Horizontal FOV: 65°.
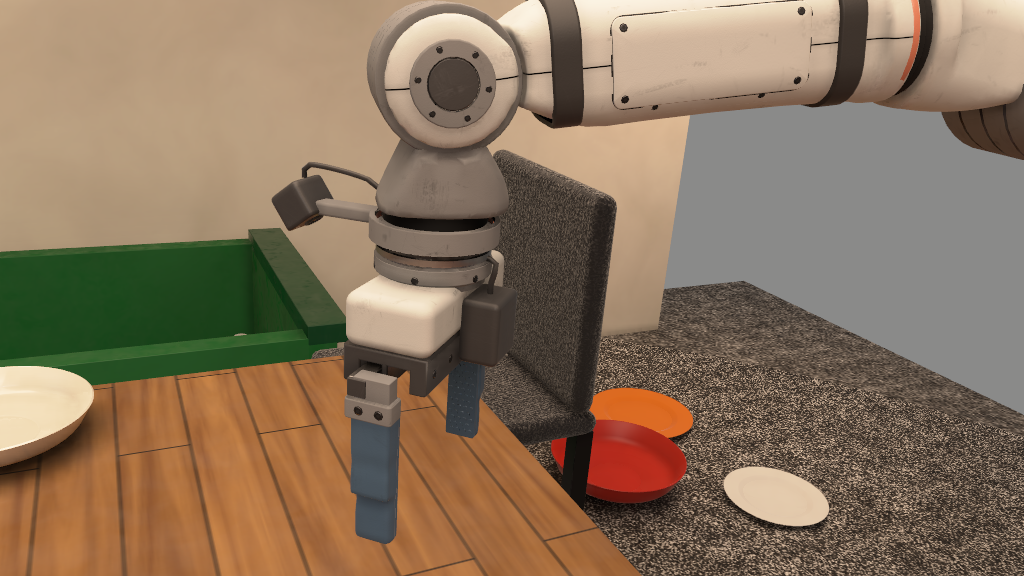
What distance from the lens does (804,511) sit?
2.309m

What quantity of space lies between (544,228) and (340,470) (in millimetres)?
810

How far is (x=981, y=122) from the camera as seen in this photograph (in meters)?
0.486

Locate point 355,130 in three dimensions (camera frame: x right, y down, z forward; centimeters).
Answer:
(-52.0, -52.3, 266.4)

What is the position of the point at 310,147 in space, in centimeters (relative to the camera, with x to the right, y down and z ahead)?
(-65.7, -45.8, 261.7)

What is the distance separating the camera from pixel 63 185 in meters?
2.337

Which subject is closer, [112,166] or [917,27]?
[917,27]

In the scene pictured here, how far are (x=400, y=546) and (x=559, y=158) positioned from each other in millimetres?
2363

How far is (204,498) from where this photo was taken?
0.879m

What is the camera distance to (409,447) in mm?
1010

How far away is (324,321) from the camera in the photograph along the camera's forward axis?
187.8 cm

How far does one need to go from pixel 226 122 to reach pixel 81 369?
1.067 metres

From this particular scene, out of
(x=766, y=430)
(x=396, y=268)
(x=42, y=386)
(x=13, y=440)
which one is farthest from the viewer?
(x=766, y=430)

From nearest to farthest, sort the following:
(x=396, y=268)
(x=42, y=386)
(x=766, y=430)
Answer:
(x=396, y=268)
(x=42, y=386)
(x=766, y=430)

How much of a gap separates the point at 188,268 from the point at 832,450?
2144 mm

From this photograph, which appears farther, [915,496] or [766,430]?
[766,430]

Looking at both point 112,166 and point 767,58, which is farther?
point 112,166

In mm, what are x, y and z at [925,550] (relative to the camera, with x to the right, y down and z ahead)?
(1129, 716, 2189)

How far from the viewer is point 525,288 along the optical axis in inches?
68.24

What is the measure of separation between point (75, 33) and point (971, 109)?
2378 millimetres

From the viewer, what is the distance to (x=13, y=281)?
2.228 metres

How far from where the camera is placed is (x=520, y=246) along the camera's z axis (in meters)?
1.738

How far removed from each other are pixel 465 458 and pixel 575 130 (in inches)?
87.18
